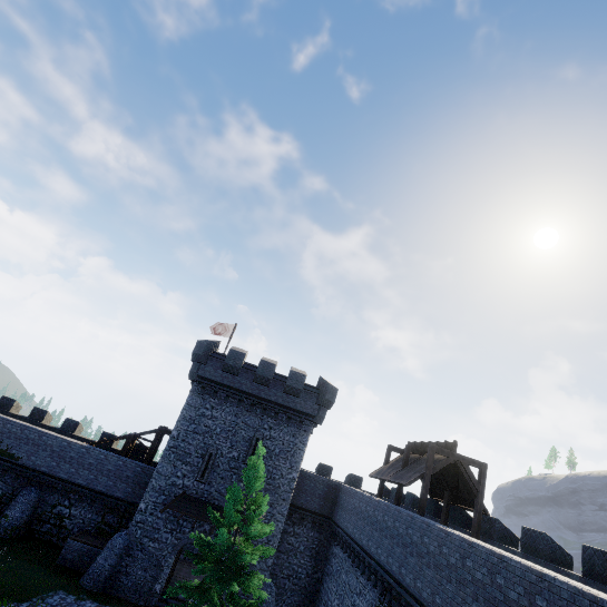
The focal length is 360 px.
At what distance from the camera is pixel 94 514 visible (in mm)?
26438

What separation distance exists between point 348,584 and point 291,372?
543 inches

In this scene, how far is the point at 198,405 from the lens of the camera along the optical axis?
26961mm

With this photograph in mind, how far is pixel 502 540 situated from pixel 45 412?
36120 millimetres

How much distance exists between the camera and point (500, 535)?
16042mm

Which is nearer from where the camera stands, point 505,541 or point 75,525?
point 505,541

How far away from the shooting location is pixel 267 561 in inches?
935

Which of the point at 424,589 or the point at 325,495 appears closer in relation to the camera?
the point at 424,589

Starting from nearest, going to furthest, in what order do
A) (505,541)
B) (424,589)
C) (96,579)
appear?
(424,589)
(505,541)
(96,579)

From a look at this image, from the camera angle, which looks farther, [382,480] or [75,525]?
[75,525]

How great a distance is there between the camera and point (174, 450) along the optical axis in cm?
2558

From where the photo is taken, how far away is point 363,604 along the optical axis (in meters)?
17.8

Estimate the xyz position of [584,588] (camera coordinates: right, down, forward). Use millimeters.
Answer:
(6016, 6204, 7366)

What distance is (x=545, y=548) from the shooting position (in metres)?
13.3

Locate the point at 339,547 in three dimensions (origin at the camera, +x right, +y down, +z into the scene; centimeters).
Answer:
(251, 1746, 2445)

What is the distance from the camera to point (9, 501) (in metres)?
26.1

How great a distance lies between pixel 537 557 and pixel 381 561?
6659 mm

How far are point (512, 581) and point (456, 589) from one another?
8.97 feet

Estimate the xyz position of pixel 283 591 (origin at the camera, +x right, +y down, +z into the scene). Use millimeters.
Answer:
(-1469, 21576, 25564)

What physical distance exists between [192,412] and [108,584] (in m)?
11.1

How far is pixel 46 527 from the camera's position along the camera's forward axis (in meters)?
25.8

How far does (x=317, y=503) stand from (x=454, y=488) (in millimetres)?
12615

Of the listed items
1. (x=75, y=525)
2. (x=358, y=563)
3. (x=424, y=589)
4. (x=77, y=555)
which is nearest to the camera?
(x=424, y=589)
